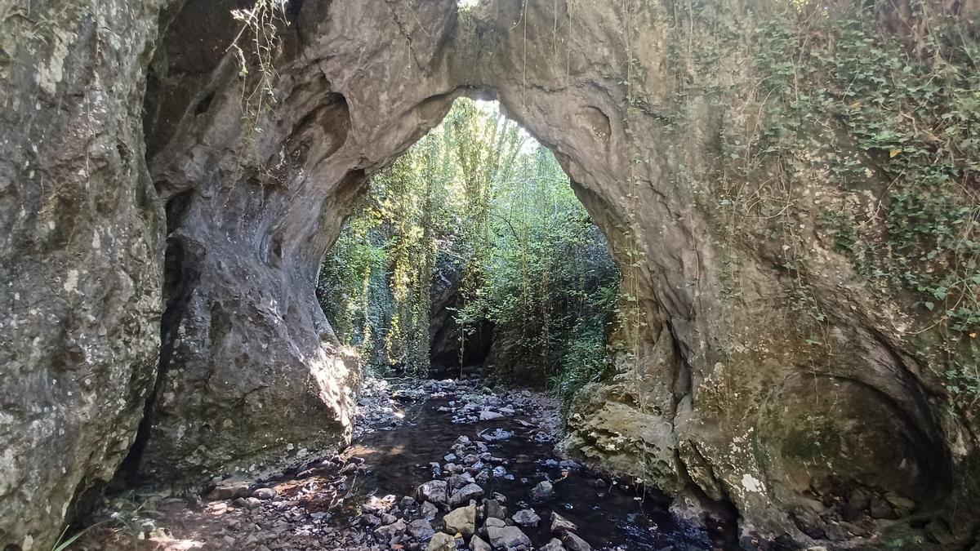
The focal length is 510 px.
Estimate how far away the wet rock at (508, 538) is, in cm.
437.1
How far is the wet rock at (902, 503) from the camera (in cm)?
438.3
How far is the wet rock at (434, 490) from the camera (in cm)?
516.0
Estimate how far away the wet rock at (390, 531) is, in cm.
444.5
